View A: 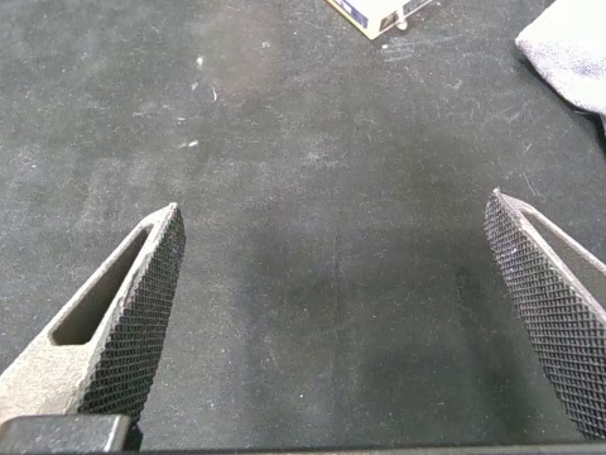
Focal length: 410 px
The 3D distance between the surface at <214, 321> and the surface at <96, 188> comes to 4 inches.
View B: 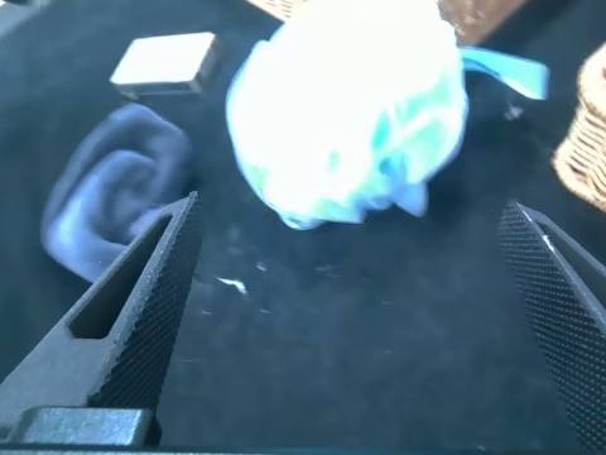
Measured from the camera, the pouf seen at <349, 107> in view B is 8 inches away.
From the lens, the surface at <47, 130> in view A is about 9 inches away.
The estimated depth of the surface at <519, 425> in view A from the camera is 7 inches.
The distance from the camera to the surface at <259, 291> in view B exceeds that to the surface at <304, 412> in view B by 2 inches.
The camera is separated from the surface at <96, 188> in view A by 8 inches.
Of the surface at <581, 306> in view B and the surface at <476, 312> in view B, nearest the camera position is the surface at <581, 306> in view B.
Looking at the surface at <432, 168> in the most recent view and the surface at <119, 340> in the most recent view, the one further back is the surface at <432, 168> in the most recent view.
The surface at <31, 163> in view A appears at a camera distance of 8 inches.
